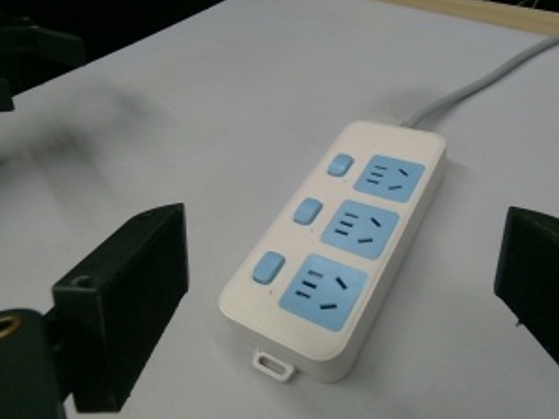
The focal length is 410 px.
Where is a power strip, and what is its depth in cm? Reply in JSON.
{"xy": [302, 293], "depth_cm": 19.7}
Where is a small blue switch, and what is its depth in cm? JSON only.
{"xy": [271, 265], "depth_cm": 21.1}
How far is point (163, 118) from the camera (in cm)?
40.2
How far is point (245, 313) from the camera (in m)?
0.196
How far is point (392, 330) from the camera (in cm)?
20.6
